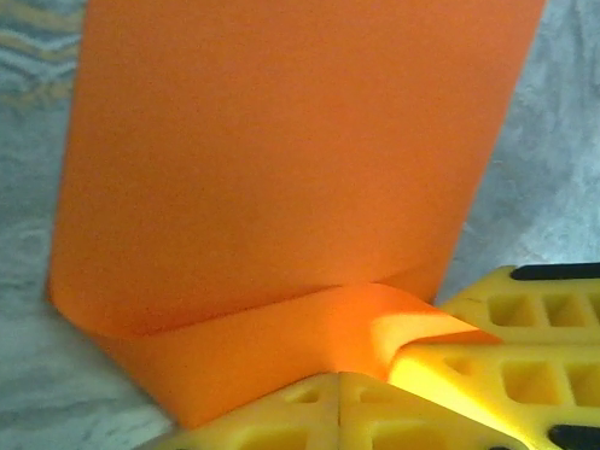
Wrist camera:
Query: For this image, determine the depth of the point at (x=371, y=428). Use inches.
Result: It's 2.7 in away.
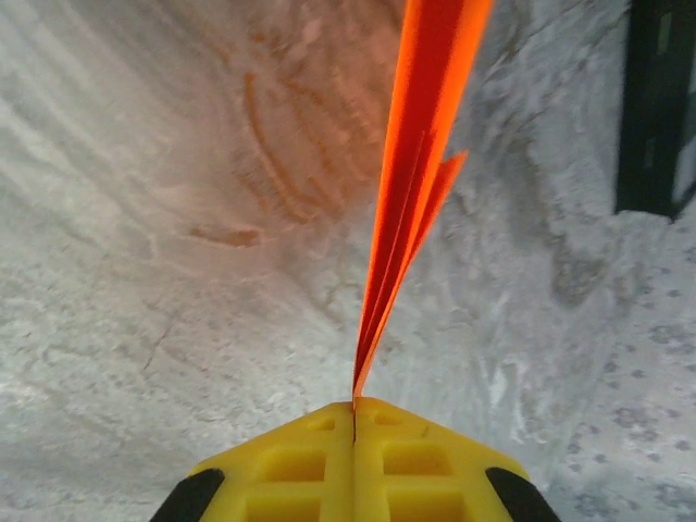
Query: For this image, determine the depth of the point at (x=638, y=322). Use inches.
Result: It's 21.6 in away.
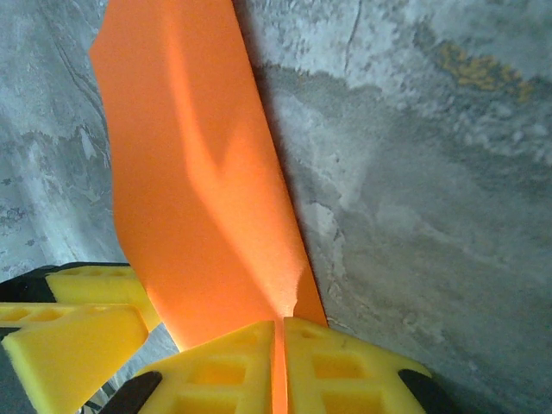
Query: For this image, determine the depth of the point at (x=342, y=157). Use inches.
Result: It's 2.5 in away.
